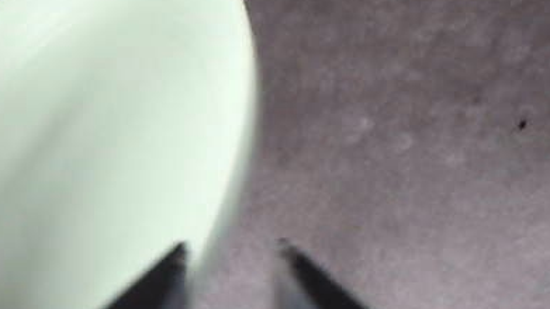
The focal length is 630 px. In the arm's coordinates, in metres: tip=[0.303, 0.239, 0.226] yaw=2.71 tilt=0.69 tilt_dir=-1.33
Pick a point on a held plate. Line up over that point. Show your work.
Held plate: at (76, 152)
Spot straight below the gripper: (427, 244)
Gap right in the image ~ -0.115 m
Gap up in the image ~ 0.037 m
Image right, in the arm's axes = (cos(yaw), sin(yaw)) = (cos(2.71), sin(2.71)) = (-0.908, 0.418)
Image up, in the arm's axes = (-sin(yaw), cos(yaw)) = (-0.418, -0.908)
Move = gap right * image right + gap up * image up = -0.115 * (-0.908, 0.418) + 0.037 * (-0.418, -0.908) = (0.089, -0.082) m
Target = tip + move = (0.303, 0.239) + (0.089, -0.082) = (0.392, 0.157) m
Length of the move = sqrt(0.089**2 + (-0.082)**2) = 0.121 m
Lined up already (within 0.02 m)? 0.121 >= 0.02, so no
